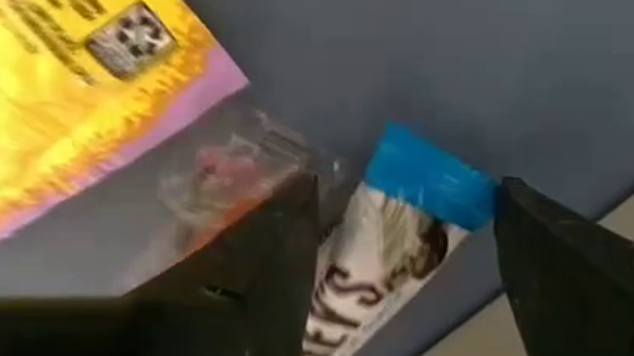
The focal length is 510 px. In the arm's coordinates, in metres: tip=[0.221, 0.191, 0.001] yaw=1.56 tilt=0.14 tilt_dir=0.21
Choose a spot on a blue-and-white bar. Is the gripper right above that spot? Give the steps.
Blue-and-white bar: pixel (385, 247)
Spot straight below the gripper: (413, 194)
Gap right in the image ~ -0.006 m
Gap up in the image ~ -0.004 m
Image right, in the arm's axes = (cos(yaw), sin(yaw)) = (cos(1.56), sin(1.56)) = (0.011, 1.000)
Image up, in the arm's axes = (-sin(yaw), cos(yaw)) = (-1.000, 0.011)
Move = gap right * image right + gap up * image up = -0.006 * (0.011, 1.000) + (-0.004) * (-1.000, 0.011) = (0.004, -0.006) m
Target = tip + move = (0.221, 0.191) + (0.004, -0.006) = (0.225, 0.185) m
Distance to move = sqrt(0.004**2 + (-0.006)**2) = 0.007 m
Lined up (within 0.02 m)? 0.007 < 0.02, so yes
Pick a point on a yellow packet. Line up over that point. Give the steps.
Yellow packet: pixel (16, 27)
Spot straight below the gripper: (413, 194)
Gap right in the image ~ -0.067 m
Gap up in the image ~ 0.041 m
Image right, in the arm's axes = (cos(yaw), sin(yaw)) = (cos(1.56), sin(1.56)) = (0.011, 1.000)
Image up, in the arm's axes = (-sin(yaw), cos(yaw)) = (-1.000, 0.011)
Move = gap right * image right + gap up * image up = -0.067 * (0.011, 1.000) + 0.041 * (-1.000, 0.011) = (-0.042, -0.067) m
Target = tip + move = (0.221, 0.191) + (-0.042, -0.067) = (0.179, 0.124) m
Distance to move = sqrt((-0.042)**2 + (-0.067)**2) = 0.079 m
Already lined up (within 0.02 m)? 0.079 >= 0.02, so no
